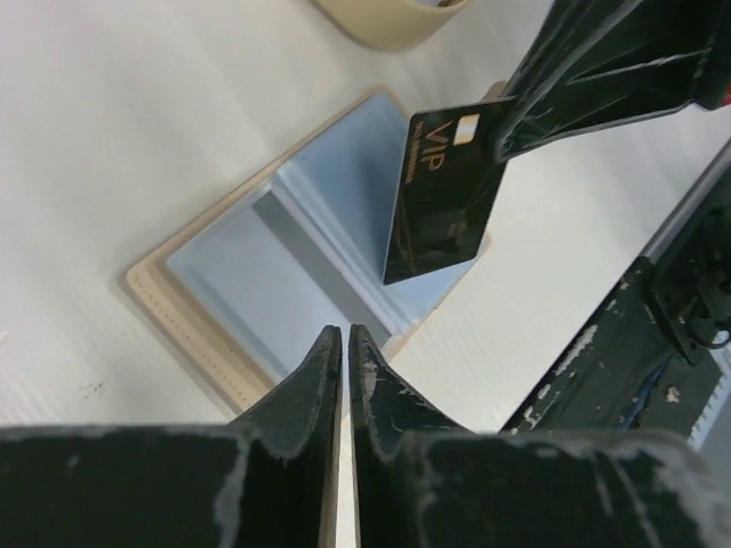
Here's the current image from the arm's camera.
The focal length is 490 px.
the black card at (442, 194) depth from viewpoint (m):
0.207
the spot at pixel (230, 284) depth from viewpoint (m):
0.199
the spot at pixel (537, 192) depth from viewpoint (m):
0.301
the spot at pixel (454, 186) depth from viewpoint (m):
0.206
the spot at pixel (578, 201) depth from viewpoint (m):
0.319
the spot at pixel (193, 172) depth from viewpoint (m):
0.202
